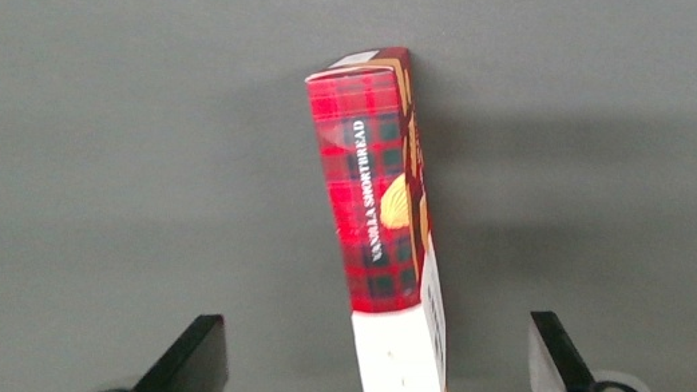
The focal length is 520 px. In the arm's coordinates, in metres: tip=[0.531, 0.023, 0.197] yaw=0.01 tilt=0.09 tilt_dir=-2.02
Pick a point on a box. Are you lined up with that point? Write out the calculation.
Box: at (377, 250)
Where the gripper would land: (391, 220)
Offset right in the picture ~ -0.006 m
Offset up in the picture ~ -0.015 m
Picture right, in the arm's axes = (cos(yaw), sin(yaw)) = (cos(0.01), sin(0.01)) = (1.000, 0.010)
Picture up, in the arm's axes = (-sin(yaw), cos(yaw)) = (-0.010, 1.000)
Move = offset right * picture right + offset up * picture up = -0.006 * (1.000, 0.010) + (-0.015) * (-0.010, 1.000) = (-0.006, -0.015) m
Goal = tip + move = (0.531, 0.023) + (-0.006, -0.015) = (0.525, 0.008) m
Length of the move = sqrt((-0.006)**2 + (-0.015)**2) = 0.016 m
Lined up (within 0.02 m)? 0.016 < 0.02, so yes
